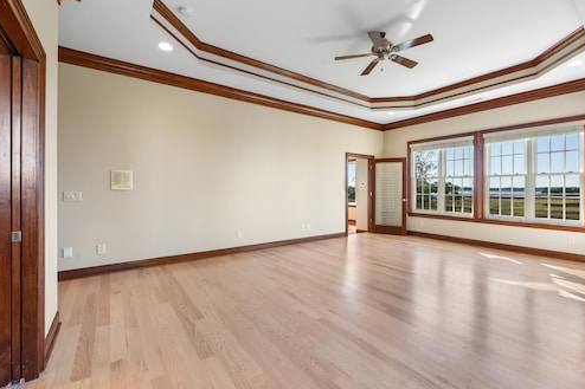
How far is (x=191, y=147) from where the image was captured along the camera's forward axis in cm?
475

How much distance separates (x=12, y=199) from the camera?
1.88 metres

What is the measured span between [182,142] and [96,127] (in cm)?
110

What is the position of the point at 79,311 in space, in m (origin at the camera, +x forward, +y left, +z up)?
(2.93, 1.99, -1.10)

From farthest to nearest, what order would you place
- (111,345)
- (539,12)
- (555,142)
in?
(555,142), (539,12), (111,345)

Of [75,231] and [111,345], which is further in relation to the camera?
[75,231]

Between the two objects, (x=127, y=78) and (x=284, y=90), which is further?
(x=284, y=90)

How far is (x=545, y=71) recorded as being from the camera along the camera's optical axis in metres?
3.95

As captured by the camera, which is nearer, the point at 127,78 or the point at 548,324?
the point at 548,324

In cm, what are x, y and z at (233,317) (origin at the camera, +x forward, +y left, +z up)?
(275, 52, -112)

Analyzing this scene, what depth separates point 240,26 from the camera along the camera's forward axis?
3436 mm

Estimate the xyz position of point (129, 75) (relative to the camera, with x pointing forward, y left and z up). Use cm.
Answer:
(421, 225, 169)

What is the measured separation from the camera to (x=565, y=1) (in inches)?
106

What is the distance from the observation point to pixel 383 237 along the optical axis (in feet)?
22.5

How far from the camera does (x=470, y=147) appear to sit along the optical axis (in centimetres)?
587

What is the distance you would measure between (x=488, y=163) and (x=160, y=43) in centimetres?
602

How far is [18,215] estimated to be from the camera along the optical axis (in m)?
1.91

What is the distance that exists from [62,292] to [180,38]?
126 inches

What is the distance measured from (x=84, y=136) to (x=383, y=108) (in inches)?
206

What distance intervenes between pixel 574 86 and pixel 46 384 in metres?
7.11

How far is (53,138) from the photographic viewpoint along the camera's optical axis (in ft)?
7.72

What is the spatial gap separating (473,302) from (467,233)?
3453 millimetres

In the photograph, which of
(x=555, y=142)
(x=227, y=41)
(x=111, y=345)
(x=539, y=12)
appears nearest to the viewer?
(x=111, y=345)
